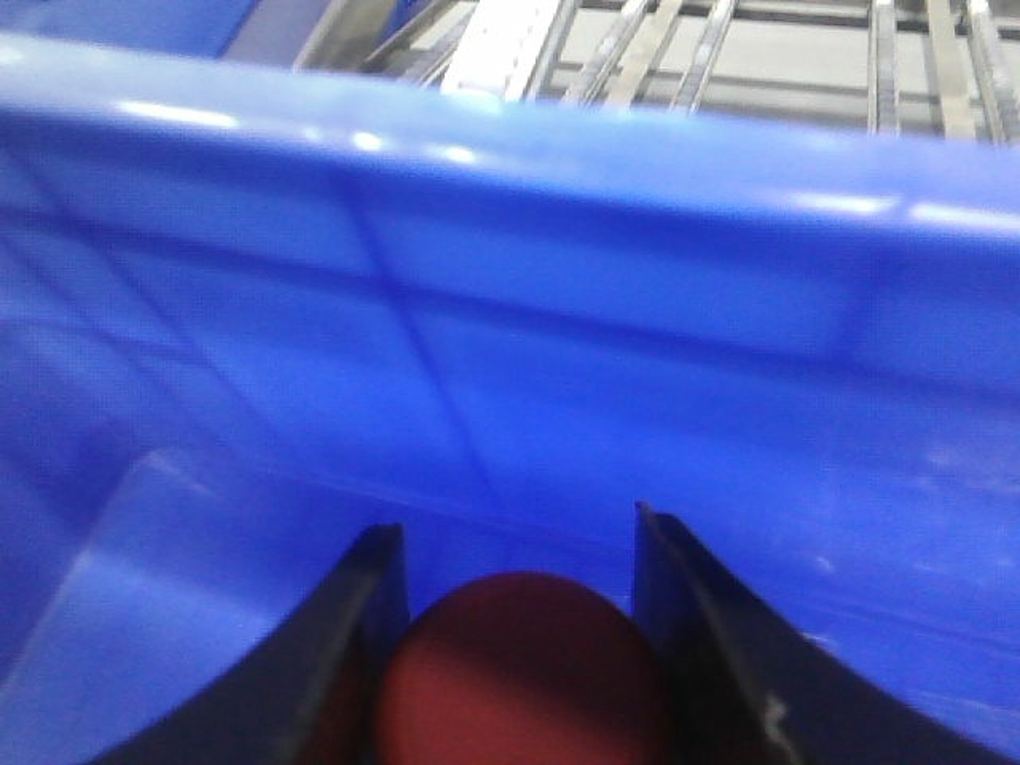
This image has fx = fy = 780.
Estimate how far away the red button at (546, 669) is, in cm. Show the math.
Actual size ≈ 3.1 cm
Endpoints: (388, 669), (659, 669)
Apparent size = 659 - 388 = 271 px
Depth = focal length × actual size / apparent size = 780 × 3.1 / 271 = 8.9 cm
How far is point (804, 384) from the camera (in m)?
0.12
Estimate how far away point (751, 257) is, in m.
0.10
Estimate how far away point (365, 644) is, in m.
0.09
